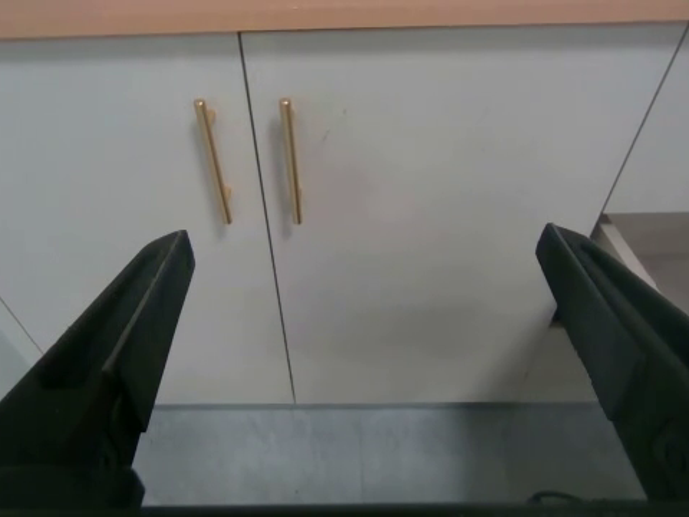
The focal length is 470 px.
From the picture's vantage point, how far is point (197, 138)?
0.45 metres

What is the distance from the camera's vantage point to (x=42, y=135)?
446 mm

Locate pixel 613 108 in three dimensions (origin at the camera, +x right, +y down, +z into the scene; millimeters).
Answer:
(256, -143, 450)

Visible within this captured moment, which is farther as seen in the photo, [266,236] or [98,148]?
[266,236]

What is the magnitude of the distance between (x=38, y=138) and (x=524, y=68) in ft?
1.53

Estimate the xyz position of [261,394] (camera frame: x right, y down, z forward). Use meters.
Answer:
(-0.143, 0.231, 0.787)

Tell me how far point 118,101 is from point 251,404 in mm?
556

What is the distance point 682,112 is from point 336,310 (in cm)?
44.3

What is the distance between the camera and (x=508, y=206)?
529 mm

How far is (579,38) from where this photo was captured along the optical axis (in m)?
0.40

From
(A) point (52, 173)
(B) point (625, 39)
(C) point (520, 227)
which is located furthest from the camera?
(C) point (520, 227)

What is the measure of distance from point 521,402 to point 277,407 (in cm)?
45.2

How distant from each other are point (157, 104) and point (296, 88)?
0.13 m

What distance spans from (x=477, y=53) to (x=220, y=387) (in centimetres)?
62.3

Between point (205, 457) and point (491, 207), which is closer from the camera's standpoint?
point (491, 207)

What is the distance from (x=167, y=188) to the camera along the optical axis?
494mm

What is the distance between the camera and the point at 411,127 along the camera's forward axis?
0.45m

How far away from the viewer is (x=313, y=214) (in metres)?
0.53

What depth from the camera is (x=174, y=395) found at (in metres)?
0.78

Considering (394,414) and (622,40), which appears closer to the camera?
(622,40)

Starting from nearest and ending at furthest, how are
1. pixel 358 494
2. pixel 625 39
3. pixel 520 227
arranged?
pixel 625 39
pixel 520 227
pixel 358 494

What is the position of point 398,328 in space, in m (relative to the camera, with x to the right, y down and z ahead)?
(0.076, 0.101, 0.678)

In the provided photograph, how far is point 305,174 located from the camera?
1.599ft
